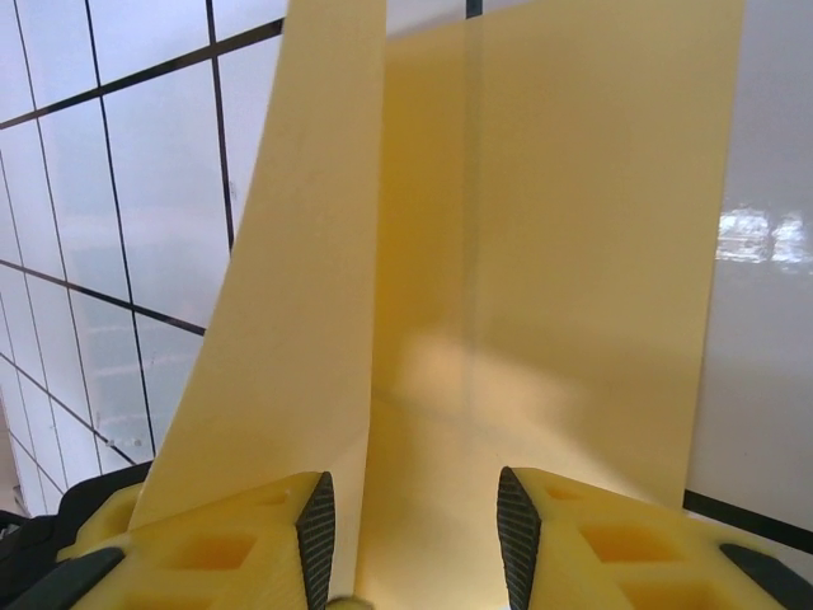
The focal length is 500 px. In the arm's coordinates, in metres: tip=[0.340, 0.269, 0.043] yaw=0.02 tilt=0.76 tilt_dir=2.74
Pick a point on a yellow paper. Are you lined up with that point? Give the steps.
Yellow paper: at (557, 127)
Going straight down, the gripper lands at: (505, 439)
Offset right in the picture ≈ 0.011 m
Offset up in the picture ≈ 0.067 m
Picture right, in the arm's axes = (cos(yaw), sin(yaw)) = (cos(0.02), sin(0.02)) = (1.000, 0.020)
Picture up, in the arm's axes = (-sin(yaw), cos(yaw)) = (-0.020, 1.000)
Move = offset right × picture right + offset up × picture up = 0.011 × (1.000, 0.020) + 0.067 × (-0.020, 1.000) = (0.010, 0.067) m
Target = tip + move = (0.340, 0.269) + (0.010, 0.067) = (0.350, 0.336) m
Distance to move = √(0.010² + 0.067²) = 0.068 m
Lined up (within 0.02 m)? 0.068 ≥ 0.02, so no
